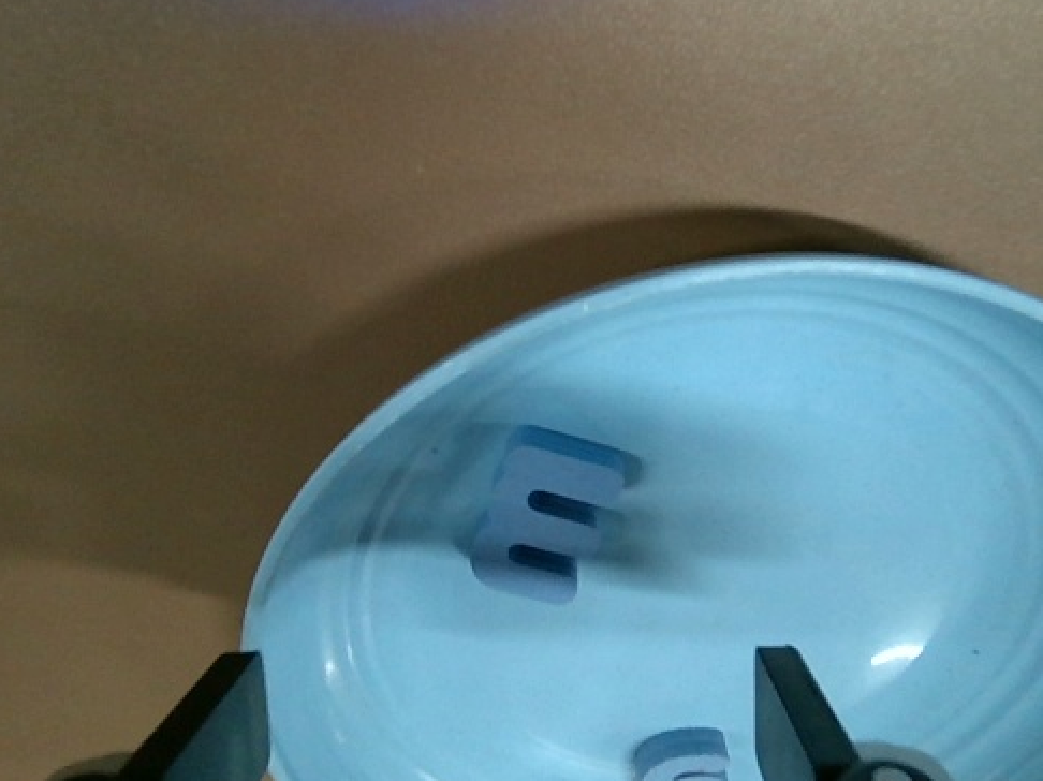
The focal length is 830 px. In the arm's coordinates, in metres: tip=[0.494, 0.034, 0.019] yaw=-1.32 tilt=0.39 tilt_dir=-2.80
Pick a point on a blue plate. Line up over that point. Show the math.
Blue plate: at (992, 485)
Spot straight below the gripper: (512, 586)
Offset right in the image ≈ 0.102 m
Offset up in the image ≈ 0.021 m
Image right, in the arm's axes = (cos(yaw), sin(yaw)) = (cos(-1.32), sin(-1.32)) = (0.248, -0.969)
Image up, in the arm's axes = (-sin(yaw), cos(yaw)) = (0.969, 0.248)
Move = offset right × image right + offset up × image up = 0.102 × (0.248, -0.969) + 0.021 × (0.969, 0.248) = (0.046, -0.094) m
New position = tip + move = (0.494, 0.034) + (0.046, -0.094) = (0.540, -0.060) m
Length of the move = √(0.046² + (-0.094)²) = 0.105 m
Lined up before moving (within 0.02 m)? 0.105 ≥ 0.02, so no
